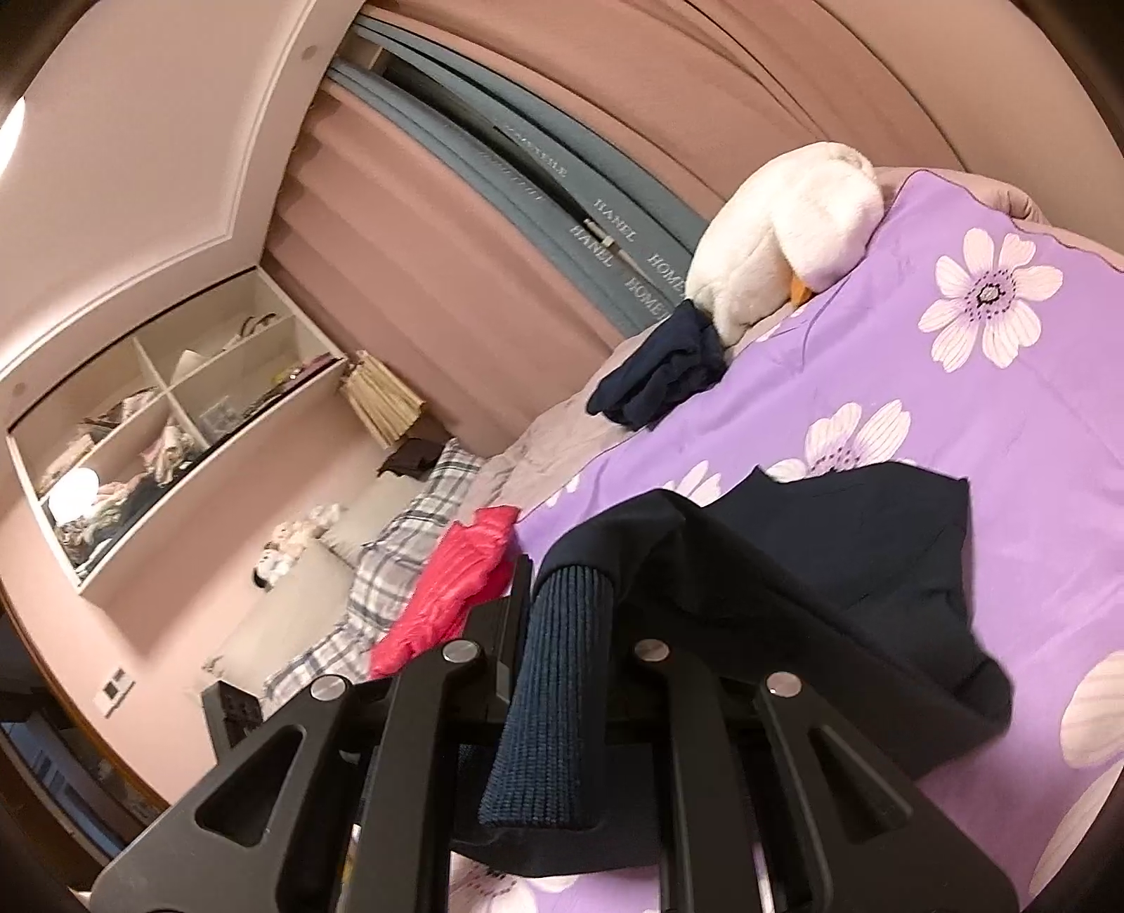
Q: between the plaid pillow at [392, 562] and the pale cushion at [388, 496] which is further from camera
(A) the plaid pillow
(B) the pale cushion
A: (B) the pale cushion
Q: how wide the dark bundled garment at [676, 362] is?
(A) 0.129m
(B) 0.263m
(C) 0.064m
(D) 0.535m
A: (A) 0.129m
